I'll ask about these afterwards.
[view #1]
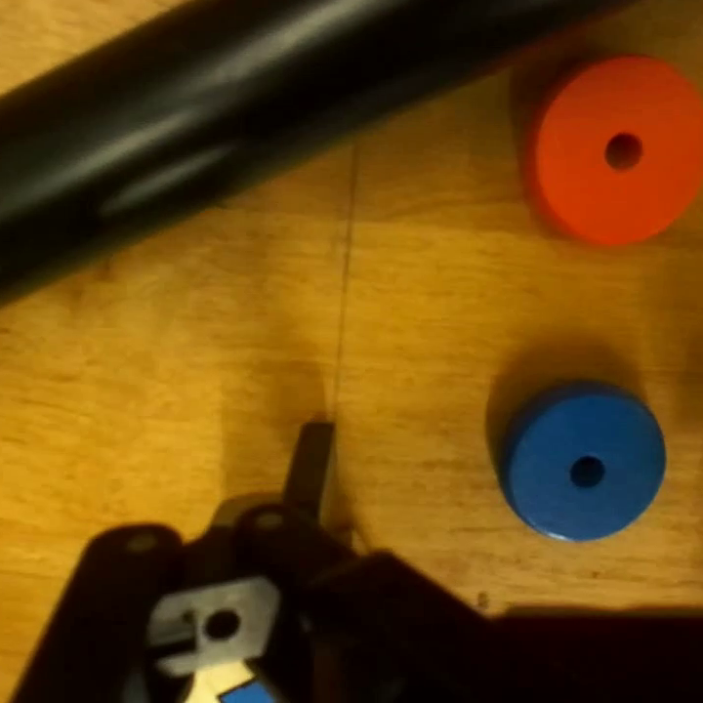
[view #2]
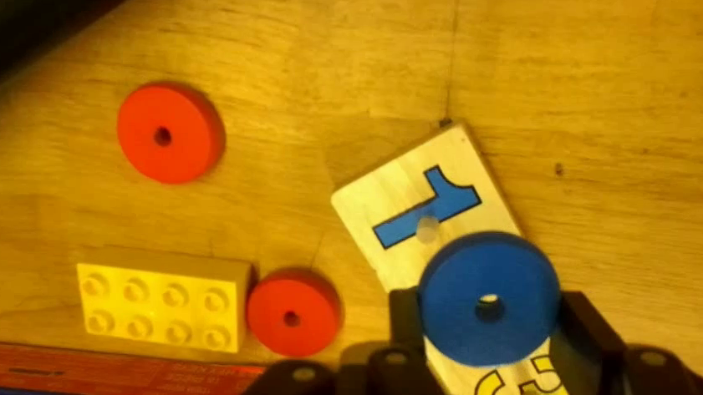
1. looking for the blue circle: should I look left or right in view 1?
right
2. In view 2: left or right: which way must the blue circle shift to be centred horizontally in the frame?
left
